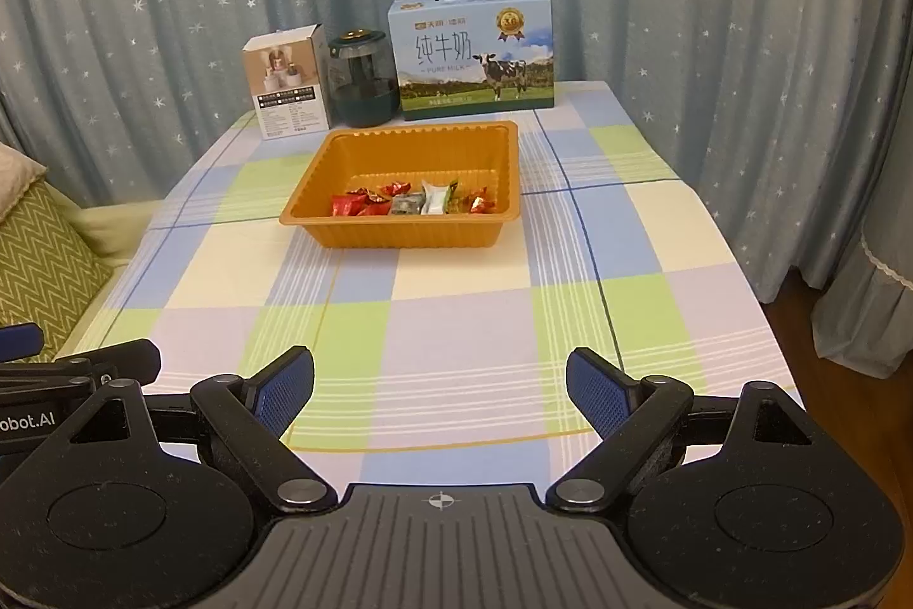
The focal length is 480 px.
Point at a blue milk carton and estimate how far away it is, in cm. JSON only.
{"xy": [471, 49], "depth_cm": 76.2}
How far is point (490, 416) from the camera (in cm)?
37.7
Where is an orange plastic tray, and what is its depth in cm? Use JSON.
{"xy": [478, 155], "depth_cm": 65.6}
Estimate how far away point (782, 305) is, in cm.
128.5
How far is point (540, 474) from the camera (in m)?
0.328
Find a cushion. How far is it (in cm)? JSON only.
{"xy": [34, 272], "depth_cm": 88.2}
